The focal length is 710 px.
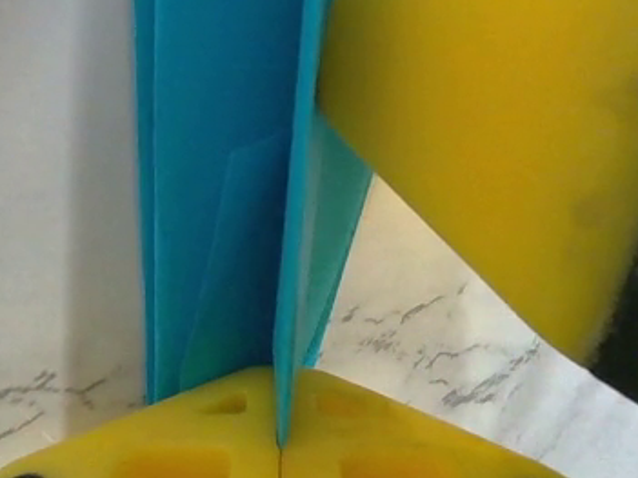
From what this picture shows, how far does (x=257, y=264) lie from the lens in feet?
0.29

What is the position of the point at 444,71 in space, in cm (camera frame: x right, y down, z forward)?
(1.1, -1.5, 6.3)

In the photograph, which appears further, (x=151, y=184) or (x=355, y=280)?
(x=355, y=280)

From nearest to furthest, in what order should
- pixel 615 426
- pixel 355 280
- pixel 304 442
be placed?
pixel 304 442 < pixel 355 280 < pixel 615 426

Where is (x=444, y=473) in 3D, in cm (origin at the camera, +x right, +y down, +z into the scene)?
(1.2, 2.2, 6.9)

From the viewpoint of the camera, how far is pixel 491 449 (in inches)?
2.83

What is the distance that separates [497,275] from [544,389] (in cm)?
9.5

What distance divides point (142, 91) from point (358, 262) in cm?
4.3

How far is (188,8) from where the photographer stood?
75 millimetres

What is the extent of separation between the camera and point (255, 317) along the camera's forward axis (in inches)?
3.57

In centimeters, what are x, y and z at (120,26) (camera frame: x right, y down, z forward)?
(-2.1, -2.2, 7.2)

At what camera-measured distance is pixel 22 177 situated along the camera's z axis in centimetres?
6.8

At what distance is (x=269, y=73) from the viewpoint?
83mm

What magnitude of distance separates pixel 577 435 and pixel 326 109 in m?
0.12

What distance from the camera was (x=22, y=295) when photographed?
70 mm

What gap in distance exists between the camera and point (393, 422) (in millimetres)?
76

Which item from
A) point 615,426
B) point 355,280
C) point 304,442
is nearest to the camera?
point 304,442

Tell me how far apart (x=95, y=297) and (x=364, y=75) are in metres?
0.04

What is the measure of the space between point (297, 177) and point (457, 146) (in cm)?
2.6

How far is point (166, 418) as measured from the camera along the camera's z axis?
0.07 m

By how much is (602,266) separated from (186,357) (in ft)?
0.16

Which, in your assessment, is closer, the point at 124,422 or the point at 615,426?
the point at 124,422

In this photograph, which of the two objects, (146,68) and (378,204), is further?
(378,204)
